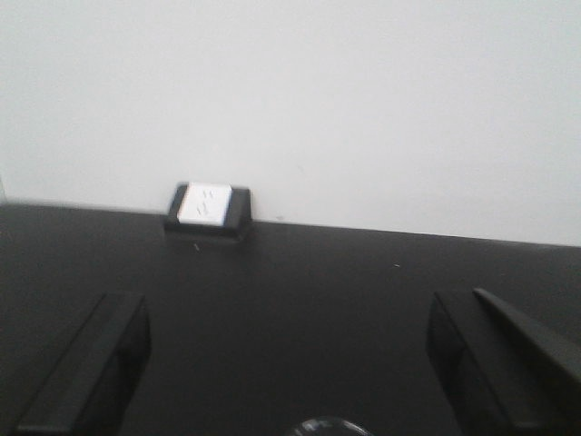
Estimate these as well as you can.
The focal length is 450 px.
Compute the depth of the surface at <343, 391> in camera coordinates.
Its depth is about 0.458 m.
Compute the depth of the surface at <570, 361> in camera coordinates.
About 0.078 m.
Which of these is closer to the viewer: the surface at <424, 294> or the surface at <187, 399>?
The nearer one is the surface at <187, 399>.
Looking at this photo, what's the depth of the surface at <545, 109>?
Maybe 0.693 m.
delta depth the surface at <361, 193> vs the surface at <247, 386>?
0.338 m more distance.
